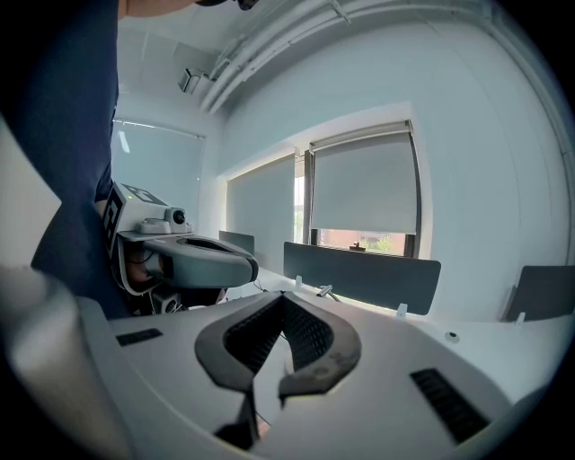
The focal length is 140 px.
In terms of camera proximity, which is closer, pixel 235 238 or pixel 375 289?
pixel 375 289

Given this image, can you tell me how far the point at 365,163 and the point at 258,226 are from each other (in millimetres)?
1114

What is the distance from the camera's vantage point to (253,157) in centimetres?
124.5

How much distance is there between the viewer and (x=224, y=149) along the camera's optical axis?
5.510 ft

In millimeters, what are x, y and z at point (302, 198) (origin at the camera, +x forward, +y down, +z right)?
(1130, -245, 132)

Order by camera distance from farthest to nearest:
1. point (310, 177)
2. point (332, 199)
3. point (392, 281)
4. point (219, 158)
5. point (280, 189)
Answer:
1. point (219, 158)
2. point (280, 189)
3. point (310, 177)
4. point (332, 199)
5. point (392, 281)

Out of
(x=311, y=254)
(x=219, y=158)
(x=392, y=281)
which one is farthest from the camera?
(x=219, y=158)

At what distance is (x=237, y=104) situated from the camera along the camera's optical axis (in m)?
1.546

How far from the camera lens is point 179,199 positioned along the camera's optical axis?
1500 millimetres

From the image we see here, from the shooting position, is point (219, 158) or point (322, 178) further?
point (219, 158)

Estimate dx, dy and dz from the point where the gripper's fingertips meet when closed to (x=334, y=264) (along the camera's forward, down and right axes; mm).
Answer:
(540, 136, 247)

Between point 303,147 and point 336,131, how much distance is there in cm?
33.2

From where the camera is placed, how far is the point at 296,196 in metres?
1.124

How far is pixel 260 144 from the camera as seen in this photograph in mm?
1132

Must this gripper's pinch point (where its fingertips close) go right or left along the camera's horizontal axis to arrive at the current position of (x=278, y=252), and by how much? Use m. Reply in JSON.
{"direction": "left", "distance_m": 0.064}

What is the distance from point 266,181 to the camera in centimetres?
131.7

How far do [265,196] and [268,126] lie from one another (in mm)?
671

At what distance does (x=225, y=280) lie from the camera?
0.097 metres

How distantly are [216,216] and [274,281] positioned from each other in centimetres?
152.7

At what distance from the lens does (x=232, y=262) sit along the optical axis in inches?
3.93

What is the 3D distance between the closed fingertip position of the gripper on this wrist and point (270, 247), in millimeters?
1196

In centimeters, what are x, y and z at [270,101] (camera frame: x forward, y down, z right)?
(106.7, -126.5, -15.9)

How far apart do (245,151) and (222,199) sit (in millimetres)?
924

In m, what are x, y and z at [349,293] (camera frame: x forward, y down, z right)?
(0.590, 0.325, 0.308)

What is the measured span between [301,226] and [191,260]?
1.063 m

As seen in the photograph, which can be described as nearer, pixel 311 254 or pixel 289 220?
pixel 311 254

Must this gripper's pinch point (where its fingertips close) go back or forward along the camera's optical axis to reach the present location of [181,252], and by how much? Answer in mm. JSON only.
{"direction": "back", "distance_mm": 19}
